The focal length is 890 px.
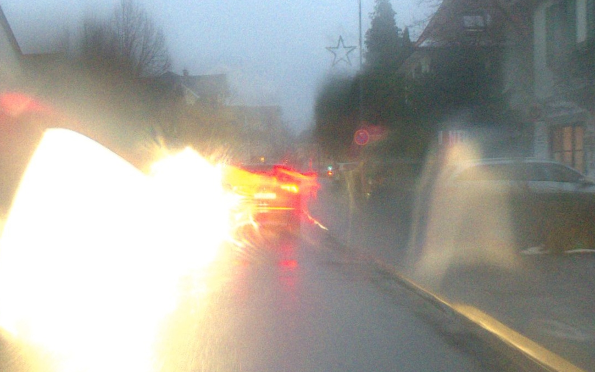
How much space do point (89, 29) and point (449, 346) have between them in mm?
42405

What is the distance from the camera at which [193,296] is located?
1075 cm

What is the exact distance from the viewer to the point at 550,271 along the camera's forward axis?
11.9 meters

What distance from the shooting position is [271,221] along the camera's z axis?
21.0 m

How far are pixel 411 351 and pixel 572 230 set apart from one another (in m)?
8.01

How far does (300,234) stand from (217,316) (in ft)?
39.6

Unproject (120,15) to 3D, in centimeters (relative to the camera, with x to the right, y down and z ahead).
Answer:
(-1180, -1083, 5868)

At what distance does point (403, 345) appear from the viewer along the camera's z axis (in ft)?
25.8

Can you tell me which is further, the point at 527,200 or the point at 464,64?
the point at 464,64

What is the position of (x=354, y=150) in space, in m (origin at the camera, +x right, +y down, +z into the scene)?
(2.36, -1.40, 36.94)

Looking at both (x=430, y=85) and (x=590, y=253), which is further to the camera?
(x=430, y=85)

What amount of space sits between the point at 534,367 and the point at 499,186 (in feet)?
37.2

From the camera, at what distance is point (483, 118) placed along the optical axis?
121ft

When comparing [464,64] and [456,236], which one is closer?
[456,236]

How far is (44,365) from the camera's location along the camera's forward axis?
275 inches

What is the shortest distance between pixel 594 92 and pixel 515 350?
14.3 metres

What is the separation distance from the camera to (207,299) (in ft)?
34.5

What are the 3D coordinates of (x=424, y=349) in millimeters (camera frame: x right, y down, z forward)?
(1087, 1328, 7653)

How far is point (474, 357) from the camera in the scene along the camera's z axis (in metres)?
7.40

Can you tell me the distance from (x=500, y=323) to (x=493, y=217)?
925 cm

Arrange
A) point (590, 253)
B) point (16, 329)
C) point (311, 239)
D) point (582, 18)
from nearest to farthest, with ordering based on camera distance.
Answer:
point (16, 329)
point (590, 253)
point (311, 239)
point (582, 18)

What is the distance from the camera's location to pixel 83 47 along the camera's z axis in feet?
155

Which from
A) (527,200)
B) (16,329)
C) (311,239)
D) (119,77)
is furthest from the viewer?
(119,77)
